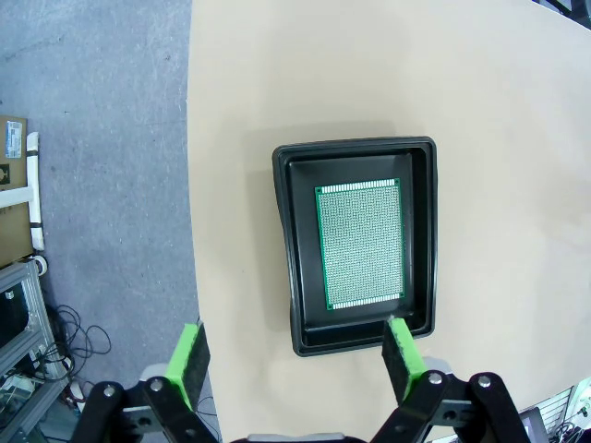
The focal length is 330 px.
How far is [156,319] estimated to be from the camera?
48.12 inches

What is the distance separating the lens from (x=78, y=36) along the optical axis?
96.8cm

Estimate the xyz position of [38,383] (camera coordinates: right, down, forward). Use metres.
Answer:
(-1.150, 0.705, 1.033)

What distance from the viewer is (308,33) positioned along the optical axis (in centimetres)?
26.7

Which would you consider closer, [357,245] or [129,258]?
[357,245]

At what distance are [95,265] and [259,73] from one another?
1211mm

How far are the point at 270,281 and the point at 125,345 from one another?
1.26 meters

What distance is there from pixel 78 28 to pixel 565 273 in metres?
1.63

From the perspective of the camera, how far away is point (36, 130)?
102.0 centimetres

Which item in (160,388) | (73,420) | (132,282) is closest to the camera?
(160,388)

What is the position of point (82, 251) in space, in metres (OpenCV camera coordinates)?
(-0.856, 0.104, 1.142)

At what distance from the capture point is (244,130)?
28.0 cm

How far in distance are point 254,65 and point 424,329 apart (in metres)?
0.29

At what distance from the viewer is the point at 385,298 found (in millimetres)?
318

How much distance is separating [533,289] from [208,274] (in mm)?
385

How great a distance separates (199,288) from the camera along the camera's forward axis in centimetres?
30.3

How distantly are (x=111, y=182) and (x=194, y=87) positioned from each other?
3.369 feet

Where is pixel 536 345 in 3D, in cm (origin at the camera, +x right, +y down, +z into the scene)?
(33.8, 16.9, 35.9)

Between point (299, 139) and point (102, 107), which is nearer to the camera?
point (299, 139)

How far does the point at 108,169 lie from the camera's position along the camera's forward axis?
109.1cm

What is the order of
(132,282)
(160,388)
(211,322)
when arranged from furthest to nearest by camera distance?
1. (132,282)
2. (211,322)
3. (160,388)

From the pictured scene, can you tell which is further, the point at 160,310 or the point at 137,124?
the point at 160,310

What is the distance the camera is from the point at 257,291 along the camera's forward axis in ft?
1.01
